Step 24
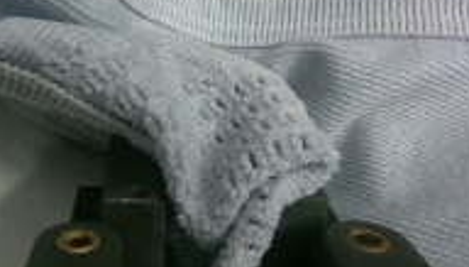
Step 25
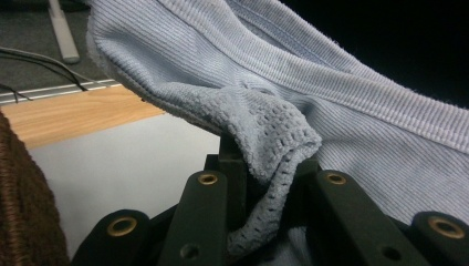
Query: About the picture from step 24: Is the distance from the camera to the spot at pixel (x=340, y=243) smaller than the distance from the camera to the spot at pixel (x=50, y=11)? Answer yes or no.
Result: Yes
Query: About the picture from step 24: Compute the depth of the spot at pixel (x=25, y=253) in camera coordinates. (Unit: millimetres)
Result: 97
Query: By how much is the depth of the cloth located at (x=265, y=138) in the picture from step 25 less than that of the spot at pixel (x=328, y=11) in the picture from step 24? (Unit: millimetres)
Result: 59
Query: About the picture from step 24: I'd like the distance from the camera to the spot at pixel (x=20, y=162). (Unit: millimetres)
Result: 95
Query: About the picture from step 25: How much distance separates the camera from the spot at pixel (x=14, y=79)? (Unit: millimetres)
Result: 1048
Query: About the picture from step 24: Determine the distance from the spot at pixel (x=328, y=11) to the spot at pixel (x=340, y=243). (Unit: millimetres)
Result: 82
